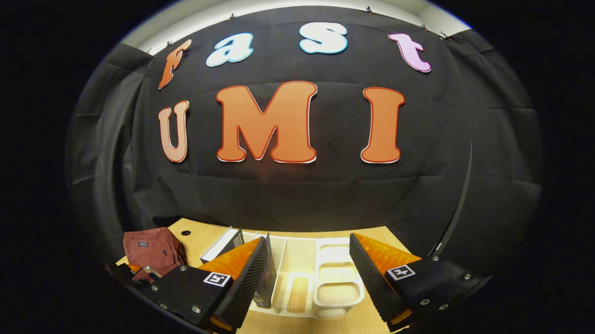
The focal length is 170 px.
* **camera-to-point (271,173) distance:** 55.8 centimetres
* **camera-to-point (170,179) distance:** 64.6 centimetres
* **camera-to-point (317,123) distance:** 48.2 centimetres
